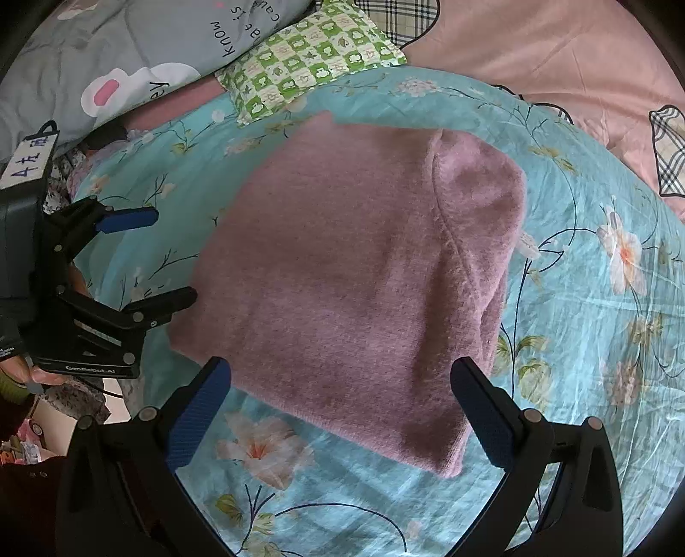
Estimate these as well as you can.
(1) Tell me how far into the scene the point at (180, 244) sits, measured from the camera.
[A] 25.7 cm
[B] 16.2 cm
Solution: [A]
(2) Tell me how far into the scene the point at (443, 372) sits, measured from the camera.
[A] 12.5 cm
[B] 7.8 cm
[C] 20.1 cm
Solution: [A]
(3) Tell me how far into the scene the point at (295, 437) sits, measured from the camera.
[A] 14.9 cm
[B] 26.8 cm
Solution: [A]
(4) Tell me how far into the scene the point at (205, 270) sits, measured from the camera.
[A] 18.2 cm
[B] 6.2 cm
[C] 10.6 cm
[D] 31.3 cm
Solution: [A]
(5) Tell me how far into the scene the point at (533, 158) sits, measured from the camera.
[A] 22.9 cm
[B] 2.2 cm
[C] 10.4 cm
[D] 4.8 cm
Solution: [A]
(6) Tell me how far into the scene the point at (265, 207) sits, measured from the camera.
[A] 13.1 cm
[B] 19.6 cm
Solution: [B]
